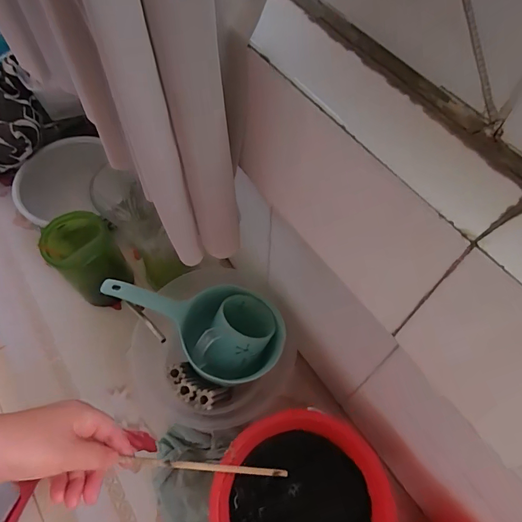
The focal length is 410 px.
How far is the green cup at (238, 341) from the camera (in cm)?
56.8
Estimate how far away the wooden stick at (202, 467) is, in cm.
39.9
